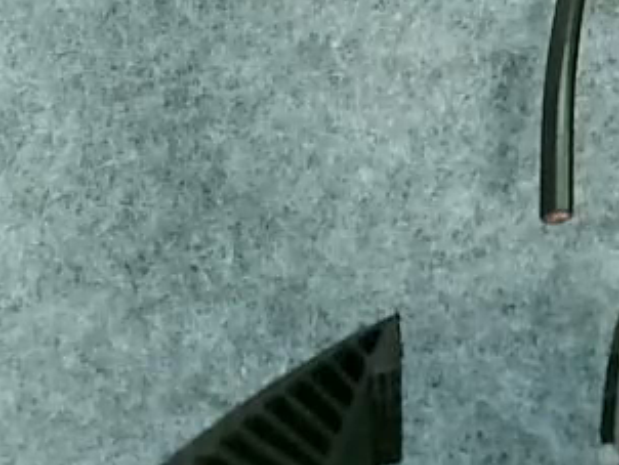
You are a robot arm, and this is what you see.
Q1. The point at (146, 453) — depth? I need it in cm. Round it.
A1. ~17 centimetres

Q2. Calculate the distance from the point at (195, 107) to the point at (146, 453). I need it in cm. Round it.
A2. ~6 centimetres

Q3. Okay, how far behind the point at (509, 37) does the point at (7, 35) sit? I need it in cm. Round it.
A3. ~5 centimetres

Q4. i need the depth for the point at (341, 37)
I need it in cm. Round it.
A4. ~16 centimetres

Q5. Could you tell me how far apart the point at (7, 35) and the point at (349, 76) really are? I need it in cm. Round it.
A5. ~8 centimetres

